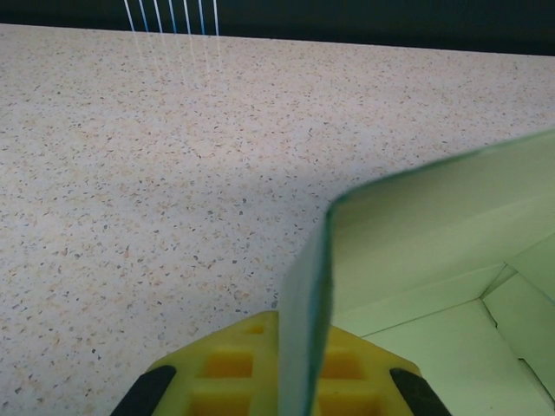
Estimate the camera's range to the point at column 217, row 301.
Around 205 millimetres.
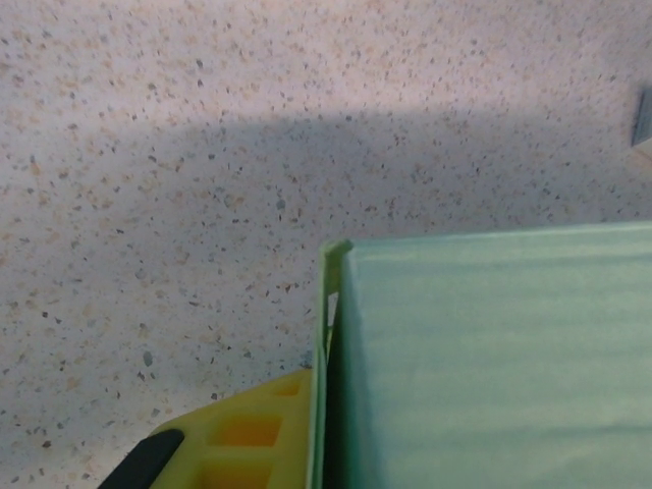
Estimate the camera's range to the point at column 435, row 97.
Around 228 millimetres.
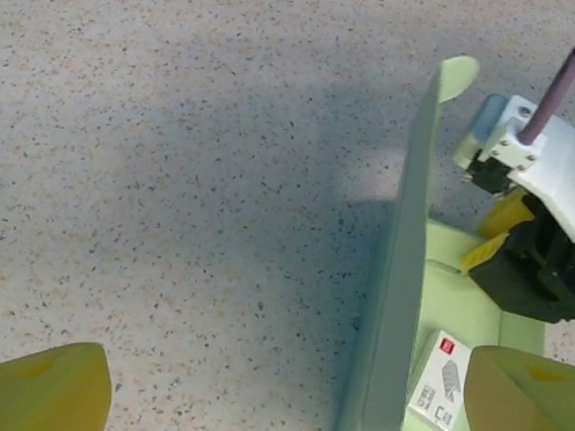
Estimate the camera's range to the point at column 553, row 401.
Around 71 millimetres.
